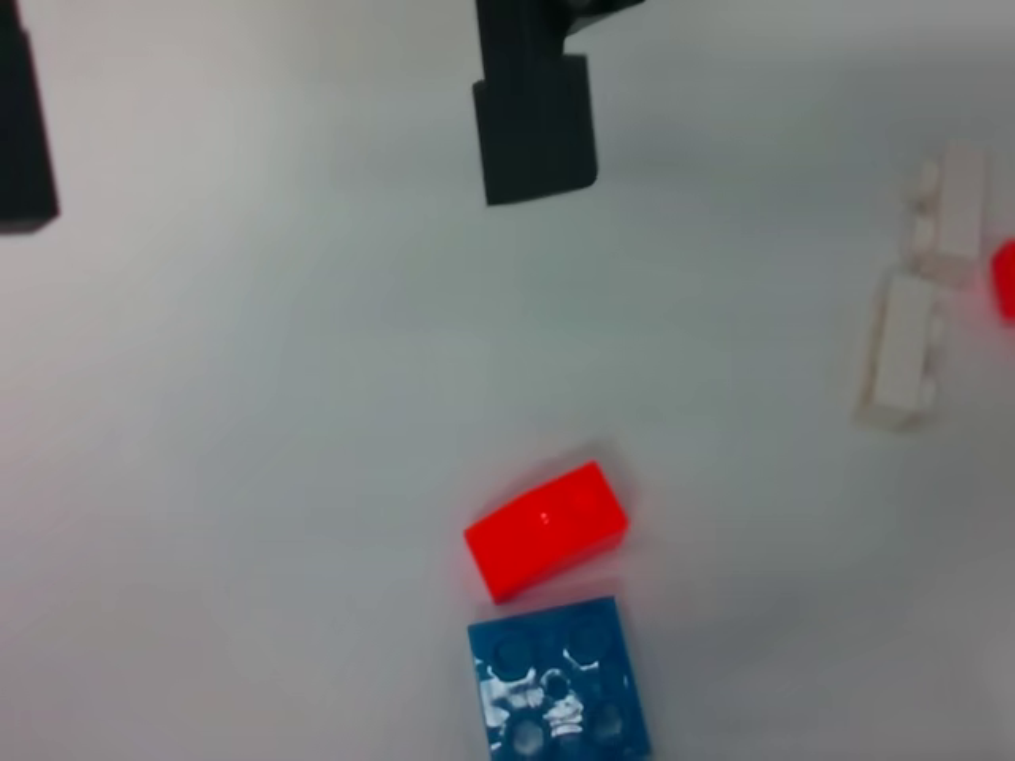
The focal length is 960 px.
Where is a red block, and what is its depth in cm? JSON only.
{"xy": [568, 519], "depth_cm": 19.4}
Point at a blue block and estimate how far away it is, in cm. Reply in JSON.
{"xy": [559, 693], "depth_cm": 18.8}
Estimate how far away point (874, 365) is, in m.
0.214
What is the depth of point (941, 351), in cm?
22.1
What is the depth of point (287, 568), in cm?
20.6
